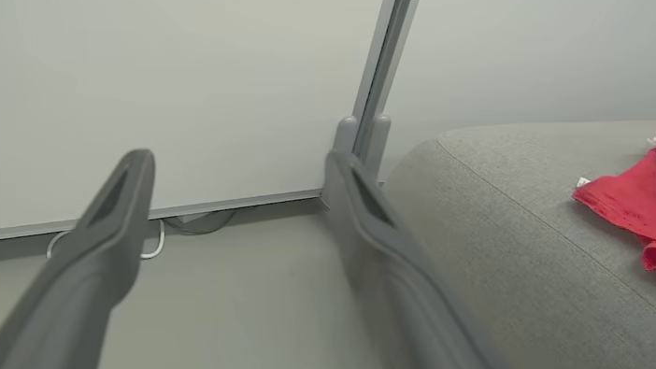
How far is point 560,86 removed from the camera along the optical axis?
3.639 feet

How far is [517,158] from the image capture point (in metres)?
0.565

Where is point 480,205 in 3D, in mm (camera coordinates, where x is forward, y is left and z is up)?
(533, -164, -20)

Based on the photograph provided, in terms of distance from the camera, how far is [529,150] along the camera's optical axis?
1.911 ft

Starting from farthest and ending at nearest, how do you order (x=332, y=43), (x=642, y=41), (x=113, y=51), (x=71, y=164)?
(x=642, y=41) > (x=332, y=43) > (x=71, y=164) > (x=113, y=51)

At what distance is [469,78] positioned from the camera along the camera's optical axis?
37.37 inches

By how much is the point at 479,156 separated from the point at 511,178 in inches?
2.07

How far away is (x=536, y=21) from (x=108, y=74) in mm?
822

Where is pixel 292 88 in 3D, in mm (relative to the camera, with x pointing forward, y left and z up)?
(755, 59, 162)

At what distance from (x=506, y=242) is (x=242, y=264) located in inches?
18.02

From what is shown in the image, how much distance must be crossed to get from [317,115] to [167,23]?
1.050ft

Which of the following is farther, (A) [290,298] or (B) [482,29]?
(B) [482,29]

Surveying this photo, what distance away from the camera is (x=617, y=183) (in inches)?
18.81

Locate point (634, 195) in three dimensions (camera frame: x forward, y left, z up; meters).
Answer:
(0.472, -0.284, -0.008)

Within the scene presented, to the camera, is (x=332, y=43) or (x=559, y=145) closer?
(x=559, y=145)

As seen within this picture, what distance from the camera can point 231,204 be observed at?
0.831 meters

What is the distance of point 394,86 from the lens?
872 mm

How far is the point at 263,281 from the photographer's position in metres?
0.787

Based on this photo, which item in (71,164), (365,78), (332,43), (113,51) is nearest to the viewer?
(113,51)

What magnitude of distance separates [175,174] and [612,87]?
108.5cm

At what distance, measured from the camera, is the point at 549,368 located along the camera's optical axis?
456 millimetres

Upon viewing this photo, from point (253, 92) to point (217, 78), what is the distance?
0.230ft

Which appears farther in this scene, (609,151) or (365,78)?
(365,78)
